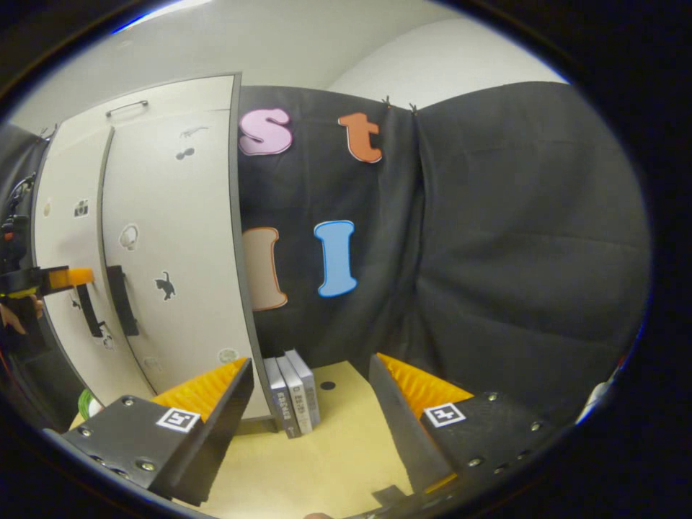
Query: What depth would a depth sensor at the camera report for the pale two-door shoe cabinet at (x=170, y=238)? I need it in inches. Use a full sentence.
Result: Seen from the camera, the pale two-door shoe cabinet at (x=170, y=238) lies at a depth of 13.0 in.
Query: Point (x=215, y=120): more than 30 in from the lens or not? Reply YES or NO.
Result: NO.
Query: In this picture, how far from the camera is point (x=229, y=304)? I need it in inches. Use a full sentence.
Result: The photo places point (x=229, y=304) at a depth of 15.6 in.
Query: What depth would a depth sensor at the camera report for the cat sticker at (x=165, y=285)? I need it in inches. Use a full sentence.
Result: The range from the camera to the cat sticker at (x=165, y=285) is 13.1 in.
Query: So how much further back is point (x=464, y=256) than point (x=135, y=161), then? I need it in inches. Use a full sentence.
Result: The camera's distance to point (x=464, y=256) is greater than its distance to point (x=135, y=161) by 20.9 in.
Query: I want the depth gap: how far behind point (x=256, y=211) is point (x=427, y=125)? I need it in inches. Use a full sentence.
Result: Measured from the camera, point (x=427, y=125) sits behind point (x=256, y=211) by 5.6 in.
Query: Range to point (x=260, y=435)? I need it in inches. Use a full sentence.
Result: The camera is separated from point (x=260, y=435) by 20.5 in.
